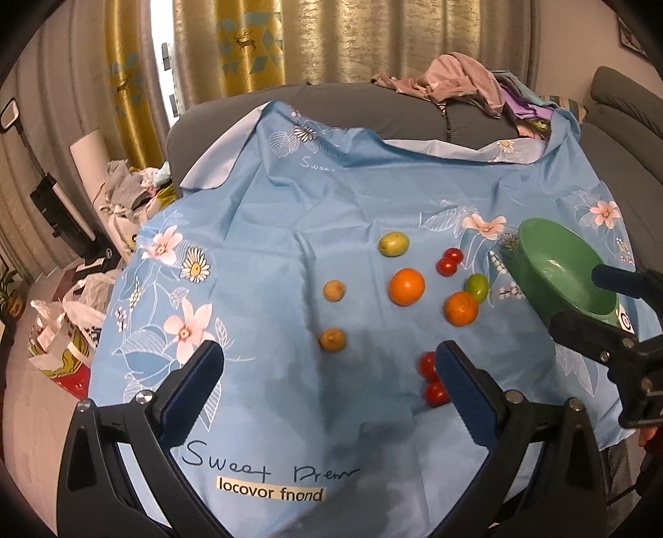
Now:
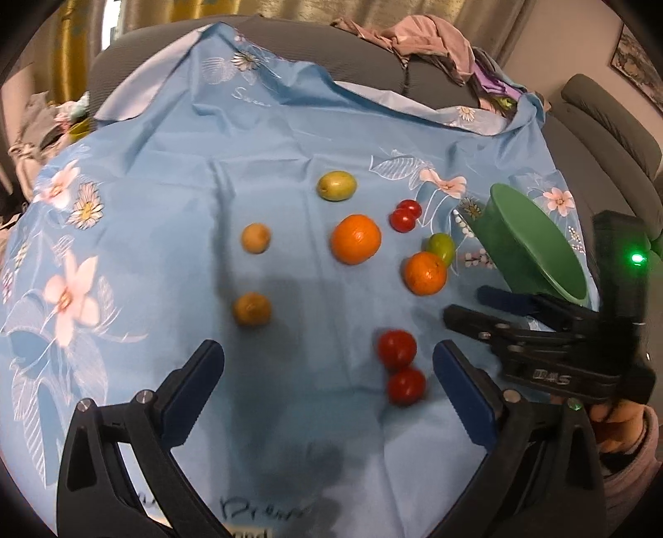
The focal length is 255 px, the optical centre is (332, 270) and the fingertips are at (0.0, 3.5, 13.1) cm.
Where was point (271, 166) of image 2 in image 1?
[341, 233]
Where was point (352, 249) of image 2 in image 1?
[403, 295]
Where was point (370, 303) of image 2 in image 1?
[418, 333]
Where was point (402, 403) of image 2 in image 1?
[434, 404]
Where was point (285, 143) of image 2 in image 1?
[350, 212]
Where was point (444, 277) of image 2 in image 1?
[475, 310]
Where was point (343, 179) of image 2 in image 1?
[398, 239]
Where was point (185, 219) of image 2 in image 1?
[280, 279]
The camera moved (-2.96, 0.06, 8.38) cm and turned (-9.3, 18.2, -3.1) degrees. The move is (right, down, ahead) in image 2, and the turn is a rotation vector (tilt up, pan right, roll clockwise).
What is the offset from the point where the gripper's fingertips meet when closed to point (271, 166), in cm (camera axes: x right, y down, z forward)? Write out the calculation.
Match in image 1: (341, 233)
Lens distortion: too large to triangulate
Depth by eye ≈ 26.4 cm
Right of the camera ≈ -6.9 cm
Down from the camera ≈ -11.7 cm
Offset = (right, down, depth) - fingertips = (-6.9, -11.7, 26.4) - (0.0, 3.5, 13.1) = (-6.9, -15.2, 13.3) cm
Between the fingers? no
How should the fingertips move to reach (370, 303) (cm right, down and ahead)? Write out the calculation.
Match in image 1: (418, 333)
Lens distortion: too large to triangulate
Depth by eye ≈ 22.2 cm
Right of the camera = (x - centre x) · depth / focal length = (370 - 332) · 22.2 / 255 = 3.3 cm
Down from the camera = (y - centre y) · depth / focal length = (303 - 270) · 22.2 / 255 = 2.9 cm
Offset = (right, down, depth) - fingertips = (3.3, 2.9, 22.2) - (0.0, 3.5, 13.1) = (3.3, -0.6, 9.1) cm
Between the fingers? no
